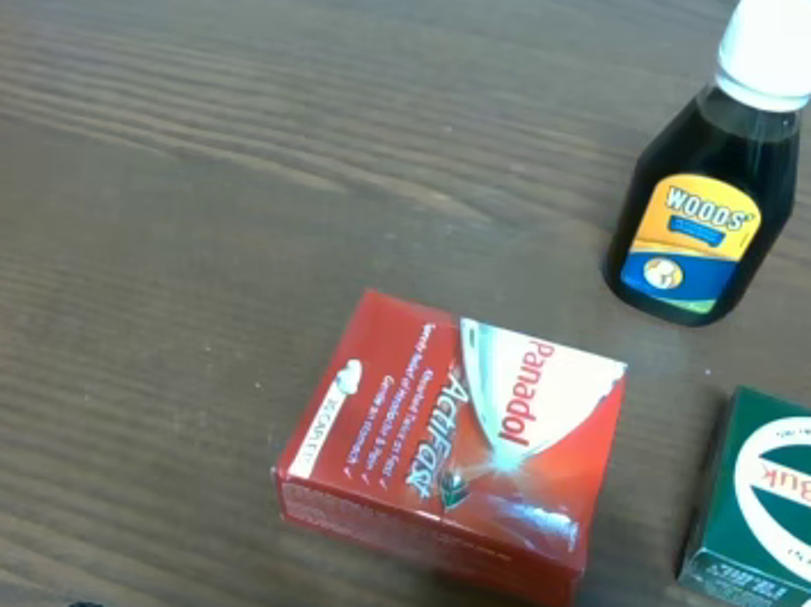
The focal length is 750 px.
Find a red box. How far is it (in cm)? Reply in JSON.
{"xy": [443, 459], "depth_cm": 20.4}
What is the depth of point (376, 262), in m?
0.289
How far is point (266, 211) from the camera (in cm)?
30.0
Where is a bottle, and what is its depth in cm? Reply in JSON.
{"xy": [709, 202], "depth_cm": 23.8}
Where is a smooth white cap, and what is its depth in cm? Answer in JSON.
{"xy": [784, 30], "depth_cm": 20.3}
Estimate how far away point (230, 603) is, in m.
0.206
